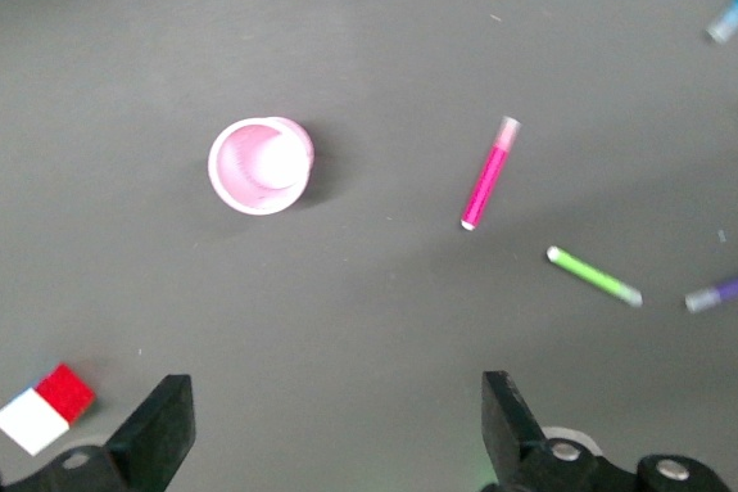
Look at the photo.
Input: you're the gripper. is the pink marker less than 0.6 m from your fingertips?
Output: yes
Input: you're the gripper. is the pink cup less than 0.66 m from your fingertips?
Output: yes
